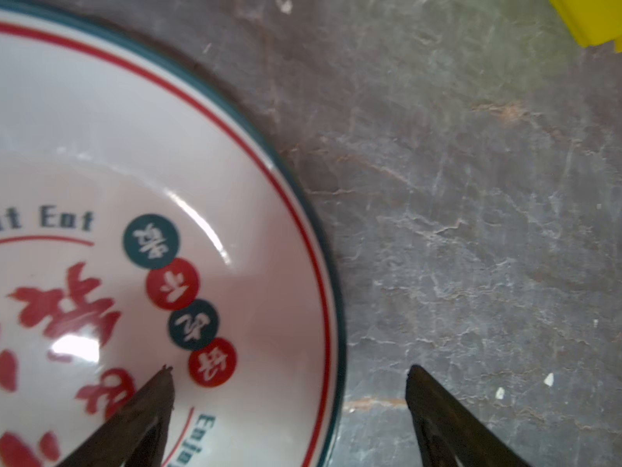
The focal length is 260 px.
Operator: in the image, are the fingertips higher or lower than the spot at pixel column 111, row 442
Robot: higher
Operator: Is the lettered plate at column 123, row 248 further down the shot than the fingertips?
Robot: no
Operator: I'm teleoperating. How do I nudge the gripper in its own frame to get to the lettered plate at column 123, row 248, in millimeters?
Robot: left by 57, then up by 42, then forward by 18
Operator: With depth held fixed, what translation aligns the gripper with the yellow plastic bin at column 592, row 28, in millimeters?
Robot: right by 186, then up by 120
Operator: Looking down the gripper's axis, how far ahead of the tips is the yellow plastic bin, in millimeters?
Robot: 131
